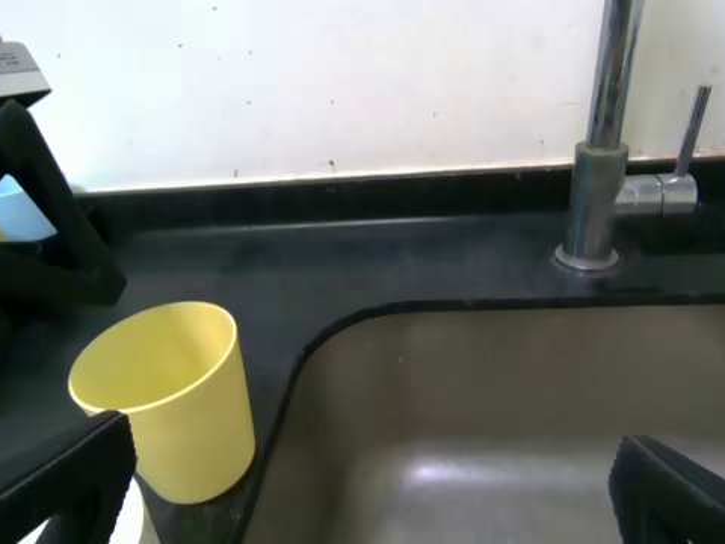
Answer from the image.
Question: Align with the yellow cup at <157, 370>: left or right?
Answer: Should be left.

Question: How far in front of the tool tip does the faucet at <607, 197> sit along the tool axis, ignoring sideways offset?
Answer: Close to 273 mm.

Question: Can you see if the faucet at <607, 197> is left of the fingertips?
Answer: no

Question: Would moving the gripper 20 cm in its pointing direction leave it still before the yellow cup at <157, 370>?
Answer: no

